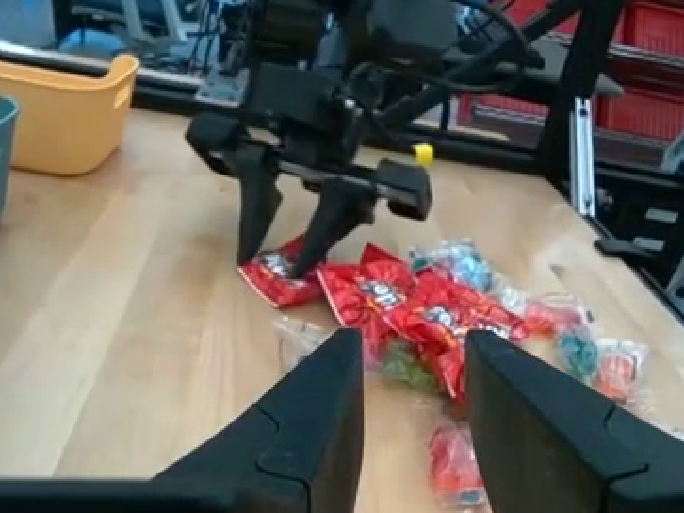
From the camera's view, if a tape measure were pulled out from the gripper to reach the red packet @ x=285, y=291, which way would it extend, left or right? left
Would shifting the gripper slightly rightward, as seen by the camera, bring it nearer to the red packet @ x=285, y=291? no
